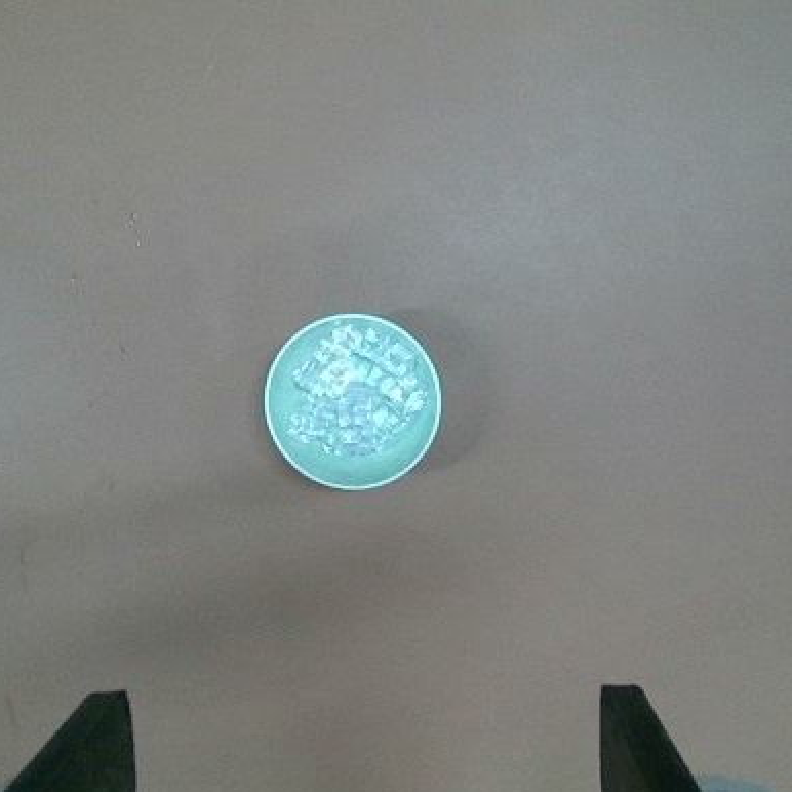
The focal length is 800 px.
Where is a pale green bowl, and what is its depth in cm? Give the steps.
Location: (358, 472)
Edges: (265, 402), (440, 402)
Span in the image = 440 - 265 = 175 px
Actual span ≈ 13.4 cm
Distance = focal length × actual span / span in the image = 800 × 13.4 / 175 = 61.3 cm
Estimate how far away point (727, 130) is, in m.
0.621
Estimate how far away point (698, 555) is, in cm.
66.3
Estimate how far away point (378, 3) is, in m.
0.615
